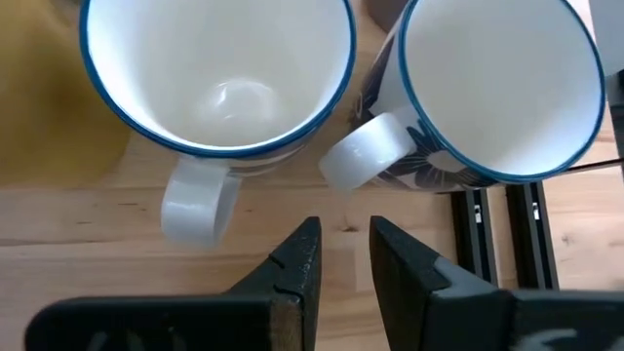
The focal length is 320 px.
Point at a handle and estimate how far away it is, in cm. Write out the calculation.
Pixel: (380, 142)
Edge pixels: (325, 179), (403, 127)
Size in the image = sqrt((403 - 325)**2 + (179 - 127)**2) = 94 px
True size ~ 3.4 cm
Depth = focal length * true size / size in the image = 320 * 3.4 / 94 = 11.6 cm
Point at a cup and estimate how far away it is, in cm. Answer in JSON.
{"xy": [219, 73], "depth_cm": 17.8}
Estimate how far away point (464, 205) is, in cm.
25.2
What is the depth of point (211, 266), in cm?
22.6
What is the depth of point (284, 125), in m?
0.203
